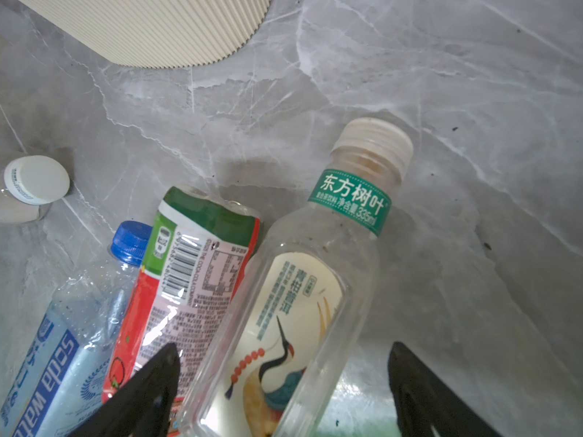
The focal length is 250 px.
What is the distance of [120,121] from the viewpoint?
22.4cm

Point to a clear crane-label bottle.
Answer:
(295,302)

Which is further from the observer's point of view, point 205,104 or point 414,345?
point 205,104

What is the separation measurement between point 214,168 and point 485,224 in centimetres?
18.0

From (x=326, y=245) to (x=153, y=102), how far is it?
0.676 feet

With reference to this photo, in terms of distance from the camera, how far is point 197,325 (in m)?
0.12

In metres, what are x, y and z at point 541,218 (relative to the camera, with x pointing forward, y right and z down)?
(0.134, 0.130, 0.000)

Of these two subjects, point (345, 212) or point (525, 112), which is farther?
point (525, 112)

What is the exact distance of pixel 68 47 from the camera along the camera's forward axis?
25.7cm

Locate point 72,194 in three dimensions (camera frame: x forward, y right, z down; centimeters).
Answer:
(23.1, -21.6, -2.2)

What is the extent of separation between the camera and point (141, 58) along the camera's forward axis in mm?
204

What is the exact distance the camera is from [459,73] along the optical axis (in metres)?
0.15

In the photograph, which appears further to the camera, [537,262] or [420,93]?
[420,93]

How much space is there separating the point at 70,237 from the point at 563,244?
0.36 m

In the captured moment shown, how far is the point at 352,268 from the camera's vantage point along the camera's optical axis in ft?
0.36

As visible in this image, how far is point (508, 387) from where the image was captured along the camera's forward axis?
13.0 centimetres

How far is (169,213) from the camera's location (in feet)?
0.40

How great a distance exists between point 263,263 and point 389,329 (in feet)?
0.29
